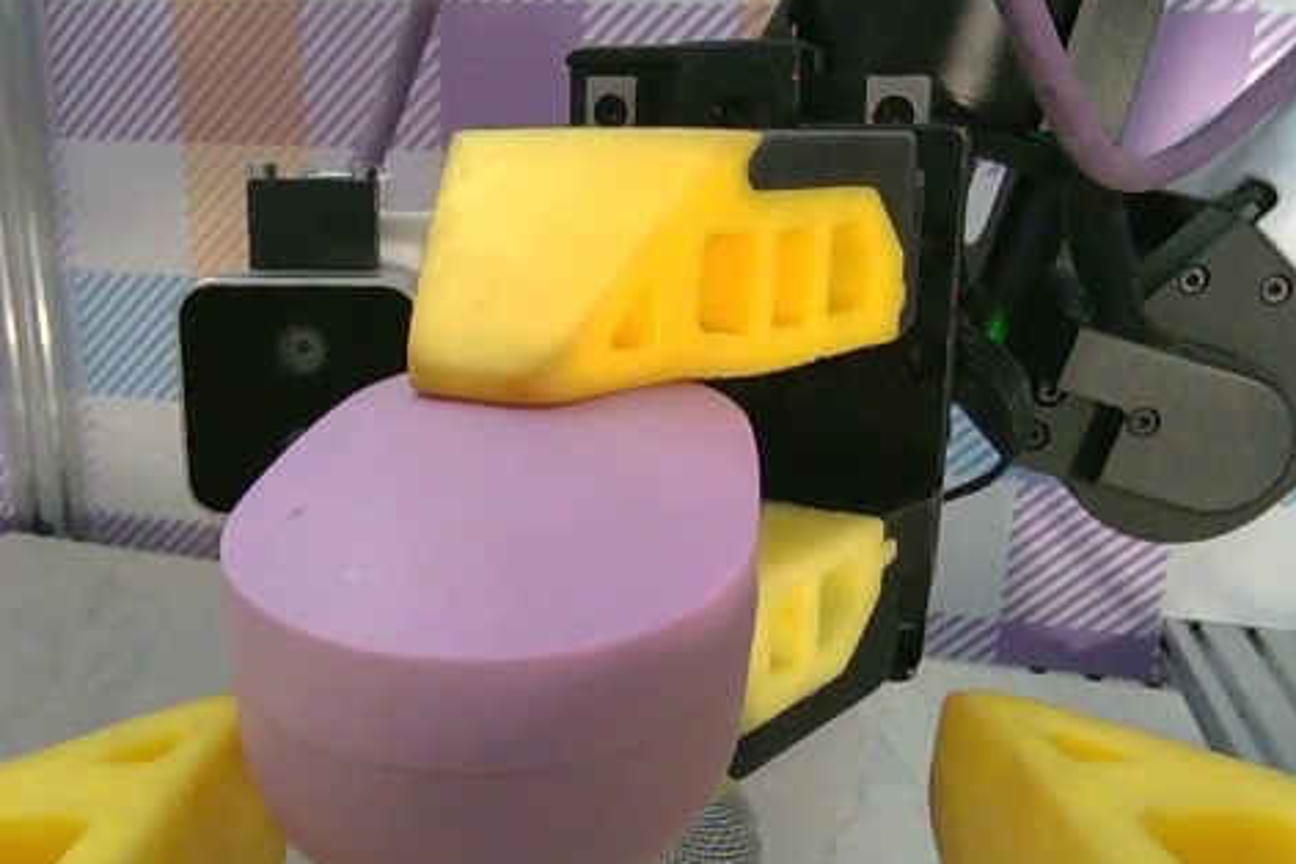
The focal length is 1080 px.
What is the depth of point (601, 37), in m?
0.618
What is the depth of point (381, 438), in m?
0.089
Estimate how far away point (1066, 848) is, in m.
0.071
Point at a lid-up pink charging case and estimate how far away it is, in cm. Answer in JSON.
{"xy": [491, 612], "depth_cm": 6.9}
